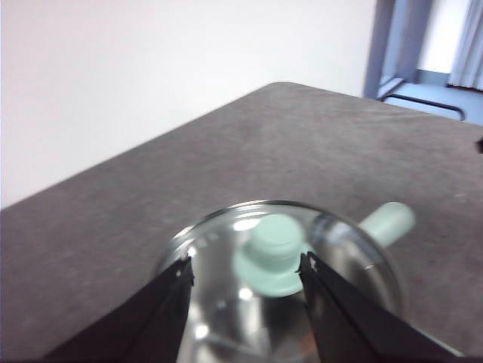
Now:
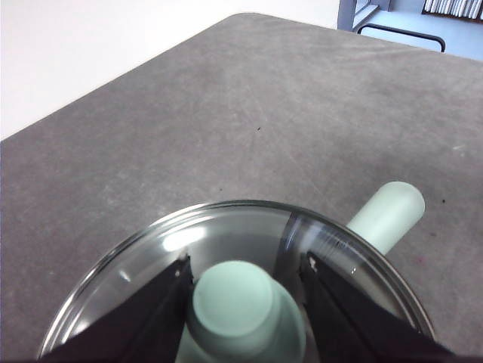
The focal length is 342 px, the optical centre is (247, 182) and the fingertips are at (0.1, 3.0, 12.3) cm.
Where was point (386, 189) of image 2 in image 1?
[383, 206]
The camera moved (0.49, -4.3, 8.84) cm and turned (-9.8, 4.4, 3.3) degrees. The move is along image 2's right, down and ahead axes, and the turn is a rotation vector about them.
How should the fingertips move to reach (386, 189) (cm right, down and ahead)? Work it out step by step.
Match in image 1: (383, 206)
Lens distortion: small
Without the rotation = (383, 206) rotated by (9.8, -4.4, -3.3) degrees = (353, 141)
Shift in y = 141 - 189 = -48 px
Pixels from centre = 141 - 182 = -41 px
Depth = (focal length * move down - pixels from centre * move ahead) / shift = (342 * (-4.3) - (-41) * 8.84) / (-48) = (-1470.6 - (-362.44)) / (-48) = -1108.16 / (-48) = 23.1 cm
Right of the camera = (x - centre x) * depth / focal length = (386 - 247) * 23.1 / 342 = 9.4 cm
Down from the camera = (y - centre y) * depth / focal length = (189 - 182) * 23.1 / 342 = 0.5 cm
Offset = (right, down, depth) - fingertips = (9.4, 0.5, 23.1) - (0.1, 3.0, 12.3) = (9.3, -2.5, 10.8) cm
If I closed now, would that point be between the fingertips? no
